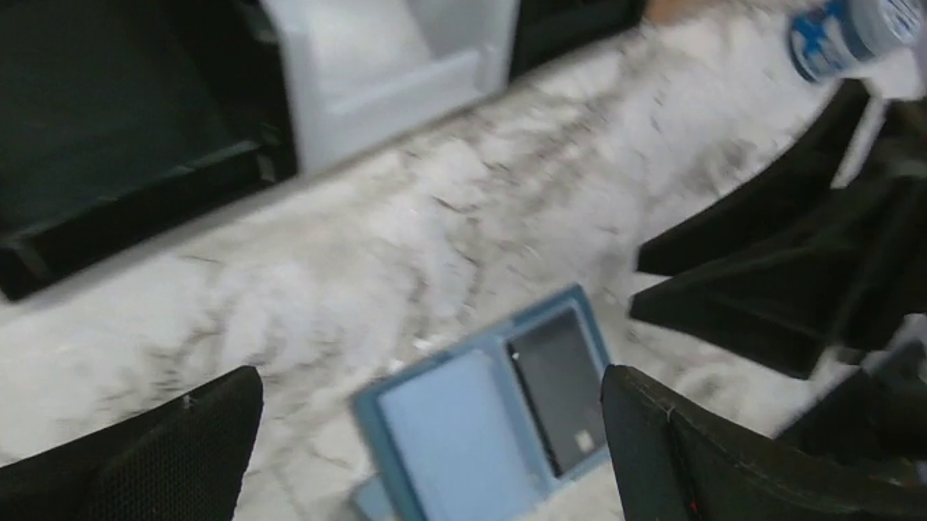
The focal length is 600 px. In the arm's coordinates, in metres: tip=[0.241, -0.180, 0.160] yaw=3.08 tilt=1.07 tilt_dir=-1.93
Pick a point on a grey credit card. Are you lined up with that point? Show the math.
Grey credit card: pixel (549, 352)
Spot straight below the gripper: (292, 377)
Error right in the picture ≈ 0.143 m
Error up in the picture ≈ 0.014 m
Picture right, in the arm's axes = (cos(yaw), sin(yaw)) = (cos(3.08), sin(3.08)) = (-0.998, 0.062)
Picture up, in the arm's axes = (-sin(yaw), cos(yaw)) = (-0.062, -0.998)
Move = error right × picture right + error up × picture up = 0.143 × (-0.998, 0.062) + 0.014 × (-0.062, -0.998) = (-0.144, -0.005) m
New position = tip + move = (0.241, -0.180) + (-0.144, -0.005) = (0.097, -0.185) m
Length of the move = √((-0.144)² + (-0.005)²) = 0.144 m
Lined up (within 0.02 m)? 0.144 ≥ 0.02, so no
